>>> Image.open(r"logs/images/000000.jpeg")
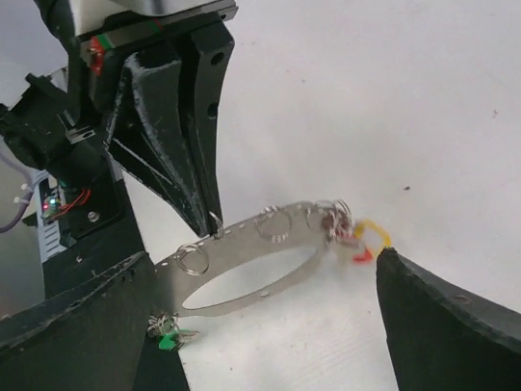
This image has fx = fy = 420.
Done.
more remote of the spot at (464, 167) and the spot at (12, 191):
The spot at (12, 191).
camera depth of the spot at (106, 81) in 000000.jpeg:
184 mm.
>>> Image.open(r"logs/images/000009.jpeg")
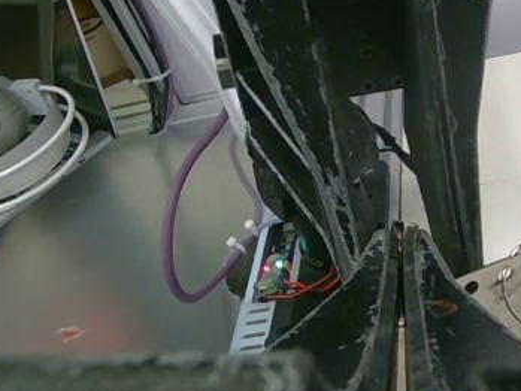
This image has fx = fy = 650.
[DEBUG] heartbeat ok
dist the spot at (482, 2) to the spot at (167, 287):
469 mm.
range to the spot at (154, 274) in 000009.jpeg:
596 mm.
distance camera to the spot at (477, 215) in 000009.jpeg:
150 mm.
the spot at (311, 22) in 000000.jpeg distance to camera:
628 mm.
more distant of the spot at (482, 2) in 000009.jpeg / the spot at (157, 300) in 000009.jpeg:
The spot at (157, 300) in 000009.jpeg.
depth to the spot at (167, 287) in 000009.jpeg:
576 mm.
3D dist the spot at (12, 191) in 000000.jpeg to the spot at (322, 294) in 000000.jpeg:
476 mm.
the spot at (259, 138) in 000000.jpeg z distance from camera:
520 mm.
